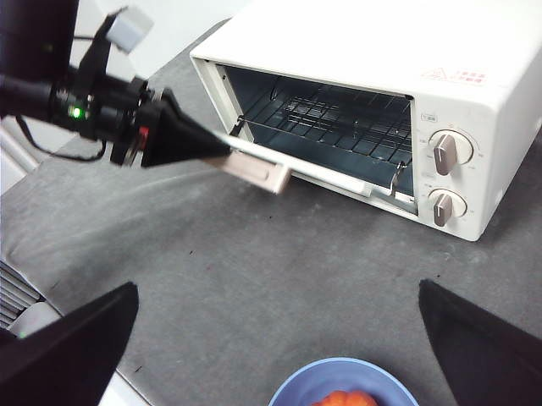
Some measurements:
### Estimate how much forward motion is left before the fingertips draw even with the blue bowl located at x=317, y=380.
15.7 cm ahead.

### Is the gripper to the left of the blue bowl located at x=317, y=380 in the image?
Yes

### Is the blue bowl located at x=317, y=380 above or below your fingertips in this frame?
The blue bowl located at x=317, y=380 appears below the fingertips in the frame.

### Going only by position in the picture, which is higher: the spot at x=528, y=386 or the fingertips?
The fingertips are higher in the picture.

